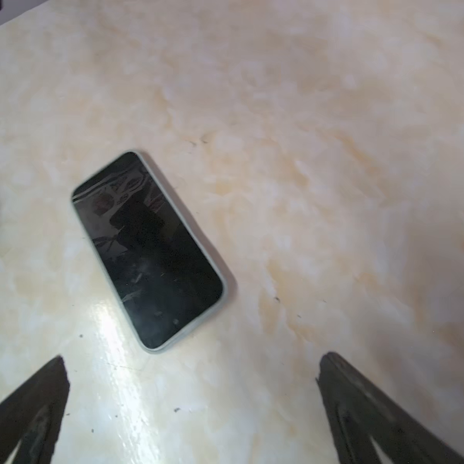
Right now, the phone @ (163, 274) is 104 millimeters from the gripper tips.
